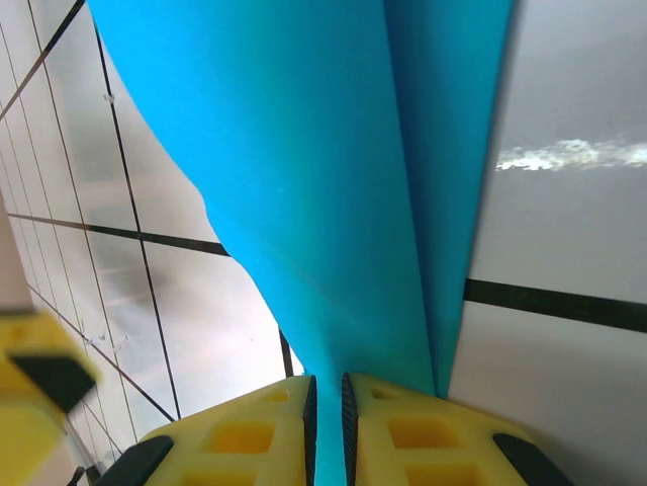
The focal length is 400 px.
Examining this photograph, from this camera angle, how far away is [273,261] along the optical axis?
0.089 m

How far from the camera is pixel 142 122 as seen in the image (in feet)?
0.492

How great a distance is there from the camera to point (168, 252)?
16.0 cm

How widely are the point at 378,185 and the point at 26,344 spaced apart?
123mm

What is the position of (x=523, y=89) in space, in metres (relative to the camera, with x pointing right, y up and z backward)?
(0.028, 0.022, -0.055)

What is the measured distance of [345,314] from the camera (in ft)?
0.267

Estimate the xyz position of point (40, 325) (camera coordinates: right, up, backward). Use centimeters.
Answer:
(-9.6, -2.6, -13.4)

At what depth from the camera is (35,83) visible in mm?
255

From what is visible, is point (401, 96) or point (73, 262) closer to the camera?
point (401, 96)

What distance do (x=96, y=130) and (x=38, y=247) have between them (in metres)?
0.296

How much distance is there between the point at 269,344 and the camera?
0.120 metres

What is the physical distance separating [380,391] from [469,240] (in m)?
0.035

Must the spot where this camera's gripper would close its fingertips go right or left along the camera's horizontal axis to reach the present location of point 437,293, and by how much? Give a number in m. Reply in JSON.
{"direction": "right", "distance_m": 0.018}

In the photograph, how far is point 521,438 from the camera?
62 millimetres

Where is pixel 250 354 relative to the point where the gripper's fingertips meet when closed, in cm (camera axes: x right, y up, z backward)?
(-2.6, -0.1, -3.7)

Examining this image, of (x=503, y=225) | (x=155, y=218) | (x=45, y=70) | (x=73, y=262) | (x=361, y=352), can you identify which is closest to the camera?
(x=503, y=225)

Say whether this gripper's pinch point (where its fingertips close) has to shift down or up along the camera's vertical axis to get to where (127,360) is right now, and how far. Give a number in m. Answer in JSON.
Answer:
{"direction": "down", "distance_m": 0.037}

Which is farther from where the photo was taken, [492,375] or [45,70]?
[45,70]

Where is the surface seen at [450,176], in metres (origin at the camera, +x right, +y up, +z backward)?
(0.020, 0.011, -0.063)

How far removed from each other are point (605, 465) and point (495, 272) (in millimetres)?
32

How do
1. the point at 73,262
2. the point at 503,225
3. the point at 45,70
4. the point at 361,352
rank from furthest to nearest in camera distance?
1. the point at 73,262
2. the point at 45,70
3. the point at 361,352
4. the point at 503,225

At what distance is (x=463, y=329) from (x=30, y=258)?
55.5 centimetres

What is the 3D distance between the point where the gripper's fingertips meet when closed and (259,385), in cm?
4.5

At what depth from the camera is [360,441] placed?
0.211 feet

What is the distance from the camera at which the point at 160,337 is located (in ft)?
0.633

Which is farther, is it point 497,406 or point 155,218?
point 155,218
